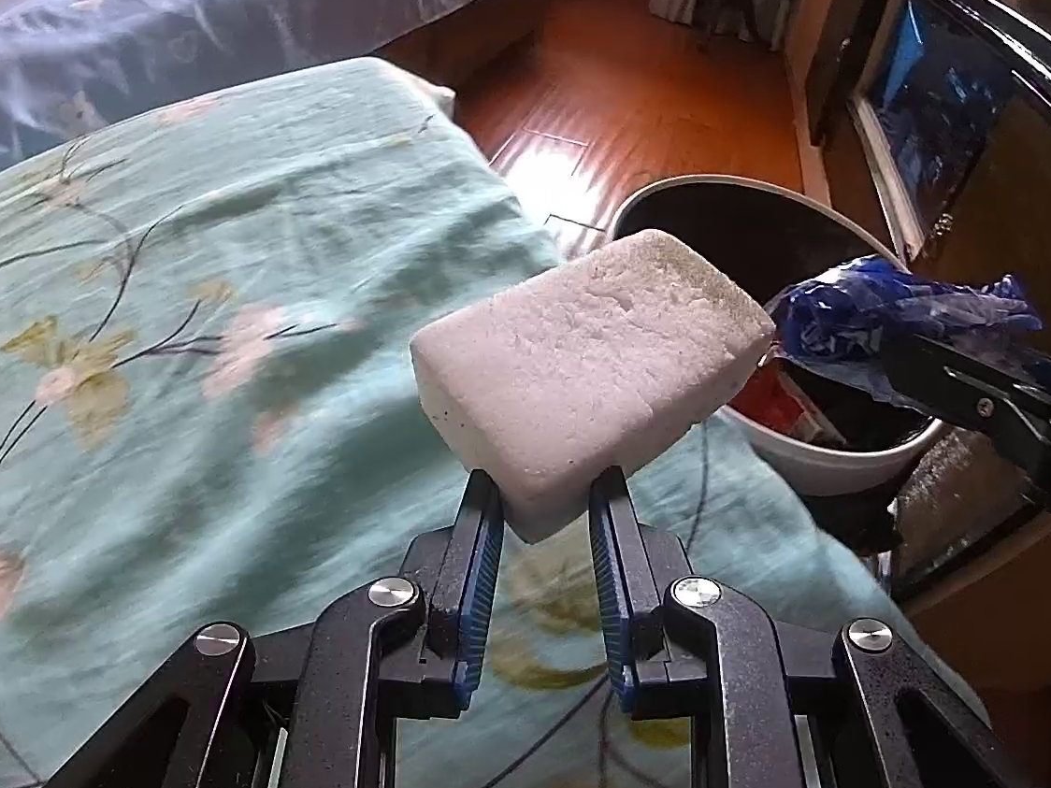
1. i wonder if the white foam block is wider than 2 cm
Yes.
2. Say the depth of the white foam block. Reply in plain English.
It's 11.9 cm away.
3. Length of the straight line joining the floral teal sheet @ (118, 406) and the round trash bin @ (762, 233)? Reply in plain English.
My estimate is 35.4 cm.
